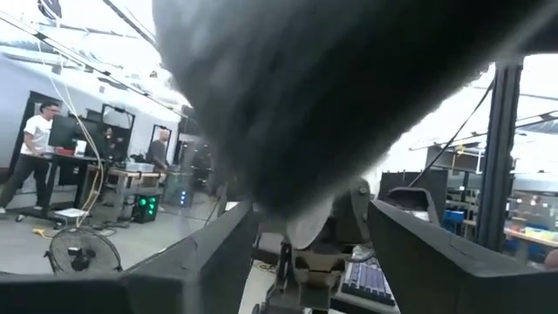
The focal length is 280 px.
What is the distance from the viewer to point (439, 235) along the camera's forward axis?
0.07 metres

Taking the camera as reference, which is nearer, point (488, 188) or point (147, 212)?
point (488, 188)

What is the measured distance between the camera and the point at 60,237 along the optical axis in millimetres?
2235

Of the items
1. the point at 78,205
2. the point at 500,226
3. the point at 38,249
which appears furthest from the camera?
the point at 78,205

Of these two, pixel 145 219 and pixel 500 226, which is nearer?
pixel 500 226

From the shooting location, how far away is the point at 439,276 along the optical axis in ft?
0.21

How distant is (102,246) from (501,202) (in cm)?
260.0

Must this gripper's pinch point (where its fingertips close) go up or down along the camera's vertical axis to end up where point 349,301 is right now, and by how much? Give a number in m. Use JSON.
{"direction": "down", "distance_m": 0.407}

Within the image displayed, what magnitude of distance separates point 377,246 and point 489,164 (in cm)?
55.4

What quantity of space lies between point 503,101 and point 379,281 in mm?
678

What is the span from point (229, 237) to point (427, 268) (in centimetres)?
5.1

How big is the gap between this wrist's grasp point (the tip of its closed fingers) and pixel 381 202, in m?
0.03

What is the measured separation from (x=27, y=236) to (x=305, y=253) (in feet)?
14.69

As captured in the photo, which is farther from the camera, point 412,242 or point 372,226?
point 372,226

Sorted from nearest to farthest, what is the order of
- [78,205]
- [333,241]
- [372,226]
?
1. [372,226]
2. [333,241]
3. [78,205]

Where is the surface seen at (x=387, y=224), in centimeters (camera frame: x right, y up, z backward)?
(3.3, -2.0, -8.8)

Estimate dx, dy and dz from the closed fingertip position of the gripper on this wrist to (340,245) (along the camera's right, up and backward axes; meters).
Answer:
(0.037, -0.049, -0.113)

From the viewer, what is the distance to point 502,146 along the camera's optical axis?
51.0 centimetres

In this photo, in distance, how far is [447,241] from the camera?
0.07 m

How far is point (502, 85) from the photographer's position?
0.52 meters

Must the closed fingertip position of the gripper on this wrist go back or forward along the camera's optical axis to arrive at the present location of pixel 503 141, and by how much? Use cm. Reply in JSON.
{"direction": "forward", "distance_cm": 40.1}

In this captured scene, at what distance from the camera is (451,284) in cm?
6.1

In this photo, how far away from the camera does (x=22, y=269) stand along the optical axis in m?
2.58

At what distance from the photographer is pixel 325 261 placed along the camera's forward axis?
0.796ft

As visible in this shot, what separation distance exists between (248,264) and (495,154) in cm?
58.6

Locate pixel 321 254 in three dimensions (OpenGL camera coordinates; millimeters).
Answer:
(33, -78, -233)

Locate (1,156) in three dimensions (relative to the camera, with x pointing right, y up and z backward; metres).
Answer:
(-3.889, 0.044, -3.881)
